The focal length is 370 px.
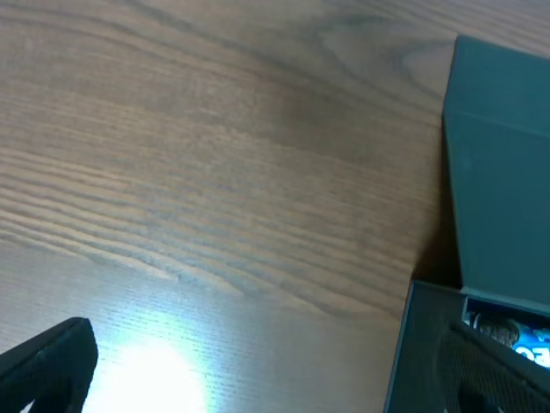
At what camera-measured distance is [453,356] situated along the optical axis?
0.09m

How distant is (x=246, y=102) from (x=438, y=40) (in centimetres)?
19.8

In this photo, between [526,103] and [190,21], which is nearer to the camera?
[190,21]

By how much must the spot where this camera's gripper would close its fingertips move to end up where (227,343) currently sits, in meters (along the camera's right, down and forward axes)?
(-0.038, 0.087, 0.232)

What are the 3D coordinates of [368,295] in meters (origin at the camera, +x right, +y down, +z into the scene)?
(0.085, 0.081, 0.342)

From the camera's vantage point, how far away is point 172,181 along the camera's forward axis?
33.2 cm

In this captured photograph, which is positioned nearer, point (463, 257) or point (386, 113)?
point (463, 257)

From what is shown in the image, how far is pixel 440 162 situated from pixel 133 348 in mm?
328

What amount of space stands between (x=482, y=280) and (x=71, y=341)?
0.27 meters

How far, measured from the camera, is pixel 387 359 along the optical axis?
0.34 m

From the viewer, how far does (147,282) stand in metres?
0.32

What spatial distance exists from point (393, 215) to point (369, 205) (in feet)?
0.08

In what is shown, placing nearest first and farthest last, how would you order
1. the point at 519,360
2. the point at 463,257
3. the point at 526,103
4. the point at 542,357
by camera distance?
the point at 519,360 < the point at 463,257 < the point at 542,357 < the point at 526,103

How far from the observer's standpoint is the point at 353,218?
34.6 cm

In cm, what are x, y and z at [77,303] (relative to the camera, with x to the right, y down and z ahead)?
(-17.2, 8.4, 31.7)

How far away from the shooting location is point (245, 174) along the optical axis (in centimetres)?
33.9

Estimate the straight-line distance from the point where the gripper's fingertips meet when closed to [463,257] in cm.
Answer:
23.2

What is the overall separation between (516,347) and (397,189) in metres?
0.16

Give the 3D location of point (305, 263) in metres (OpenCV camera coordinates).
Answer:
(0.027, 0.051, 0.338)

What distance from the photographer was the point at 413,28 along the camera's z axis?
0.36 m

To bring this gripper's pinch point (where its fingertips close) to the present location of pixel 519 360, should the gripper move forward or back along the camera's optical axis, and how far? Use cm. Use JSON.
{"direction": "back", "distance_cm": 2.3}

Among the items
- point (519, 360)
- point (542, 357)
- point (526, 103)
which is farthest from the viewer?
point (526, 103)

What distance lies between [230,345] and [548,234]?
279 millimetres

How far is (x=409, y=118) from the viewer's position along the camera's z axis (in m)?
0.36

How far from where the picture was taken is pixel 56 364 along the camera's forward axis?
78 millimetres

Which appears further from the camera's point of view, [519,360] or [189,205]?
[189,205]

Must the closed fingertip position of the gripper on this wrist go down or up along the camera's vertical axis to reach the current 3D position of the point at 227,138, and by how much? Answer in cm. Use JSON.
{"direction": "up", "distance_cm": 9.6}
